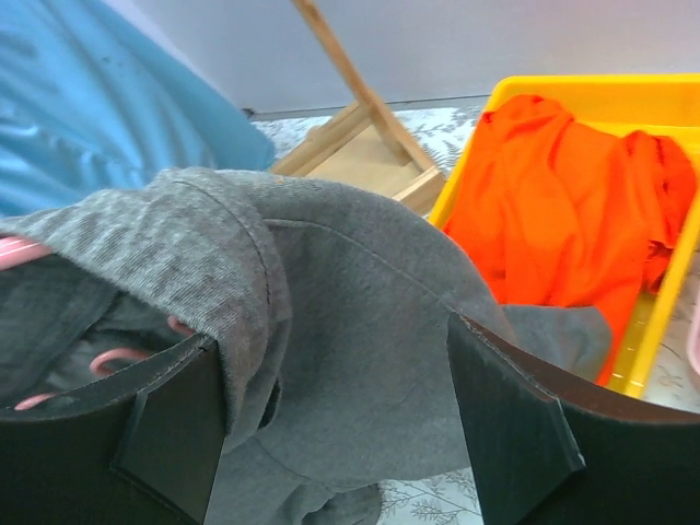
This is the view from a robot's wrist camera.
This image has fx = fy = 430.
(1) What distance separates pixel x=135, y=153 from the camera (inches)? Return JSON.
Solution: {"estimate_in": 20.7}
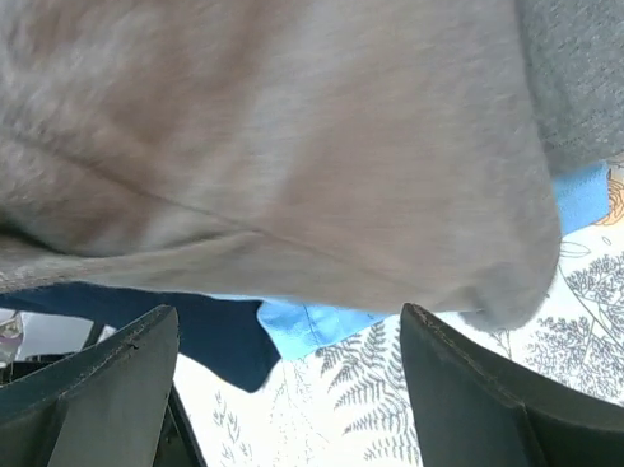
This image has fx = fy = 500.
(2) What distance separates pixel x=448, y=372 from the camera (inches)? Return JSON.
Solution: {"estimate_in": 4.0}
